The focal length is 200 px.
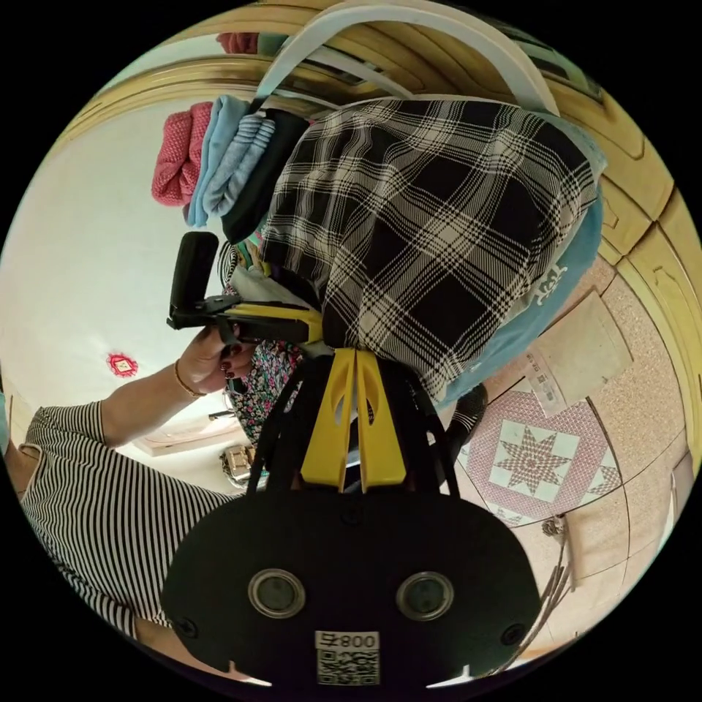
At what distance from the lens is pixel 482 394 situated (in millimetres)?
623

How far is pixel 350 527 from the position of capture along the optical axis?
4.2 centimetres
